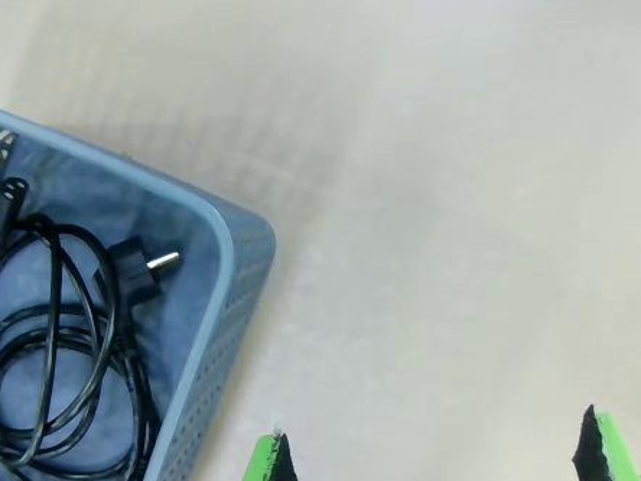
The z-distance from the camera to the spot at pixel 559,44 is 28.0 centimeters.
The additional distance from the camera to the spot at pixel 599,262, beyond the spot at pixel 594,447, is 16.9 centimeters.
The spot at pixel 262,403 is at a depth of 30.8 centimeters.
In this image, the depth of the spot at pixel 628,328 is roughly 28.0 centimeters.
